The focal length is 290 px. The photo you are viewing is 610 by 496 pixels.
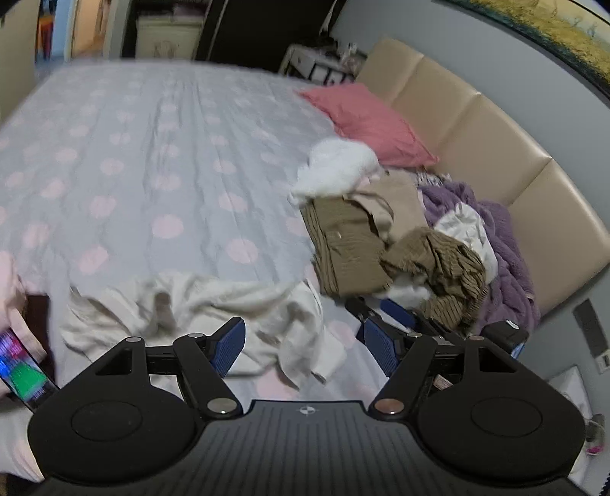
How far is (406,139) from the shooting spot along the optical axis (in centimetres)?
113.3

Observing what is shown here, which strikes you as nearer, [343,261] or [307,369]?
[307,369]

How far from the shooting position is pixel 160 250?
0.527 meters

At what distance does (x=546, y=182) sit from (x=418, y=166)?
0.598 metres

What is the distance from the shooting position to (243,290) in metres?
0.513

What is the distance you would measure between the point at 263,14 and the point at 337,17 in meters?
0.675

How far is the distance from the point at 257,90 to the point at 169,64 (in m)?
0.520

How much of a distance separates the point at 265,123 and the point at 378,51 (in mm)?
1135

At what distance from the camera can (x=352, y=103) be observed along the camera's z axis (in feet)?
4.131

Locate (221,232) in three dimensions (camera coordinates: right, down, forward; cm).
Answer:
(-18.9, -5.1, 61.8)

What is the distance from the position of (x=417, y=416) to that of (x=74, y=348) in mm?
522

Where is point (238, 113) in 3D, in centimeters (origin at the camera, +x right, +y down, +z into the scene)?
(-26.2, -55.6, 99.0)

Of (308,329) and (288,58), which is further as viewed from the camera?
(288,58)

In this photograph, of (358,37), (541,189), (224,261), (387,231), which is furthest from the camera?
(358,37)

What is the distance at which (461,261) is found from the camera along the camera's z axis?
0.611m

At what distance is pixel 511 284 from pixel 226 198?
3.128ft

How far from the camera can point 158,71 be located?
3.331ft

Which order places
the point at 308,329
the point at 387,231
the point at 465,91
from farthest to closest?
the point at 465,91 → the point at 387,231 → the point at 308,329

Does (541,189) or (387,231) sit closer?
(387,231)

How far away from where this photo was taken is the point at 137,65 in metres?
1.007

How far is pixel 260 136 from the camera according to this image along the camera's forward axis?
940 millimetres

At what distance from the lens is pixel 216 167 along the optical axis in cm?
74.7

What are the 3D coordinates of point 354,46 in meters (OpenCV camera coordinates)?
(0.379, -1.630, 1.755)
